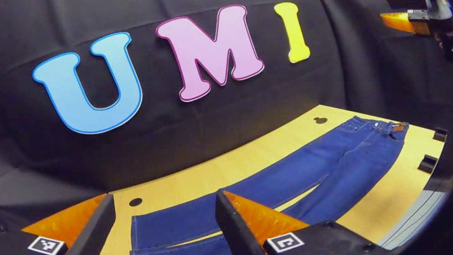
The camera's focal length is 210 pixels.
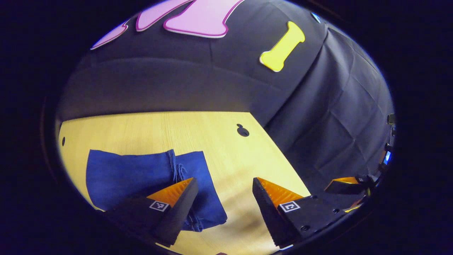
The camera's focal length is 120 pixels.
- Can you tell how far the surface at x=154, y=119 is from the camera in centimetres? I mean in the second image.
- ~33.4 centimetres
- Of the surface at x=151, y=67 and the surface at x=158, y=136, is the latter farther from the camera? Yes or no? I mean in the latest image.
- yes
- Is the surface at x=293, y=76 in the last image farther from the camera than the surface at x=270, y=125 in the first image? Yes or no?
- no
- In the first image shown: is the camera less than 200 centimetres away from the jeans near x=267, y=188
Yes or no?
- yes
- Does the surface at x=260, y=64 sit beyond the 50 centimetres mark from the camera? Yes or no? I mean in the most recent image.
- no
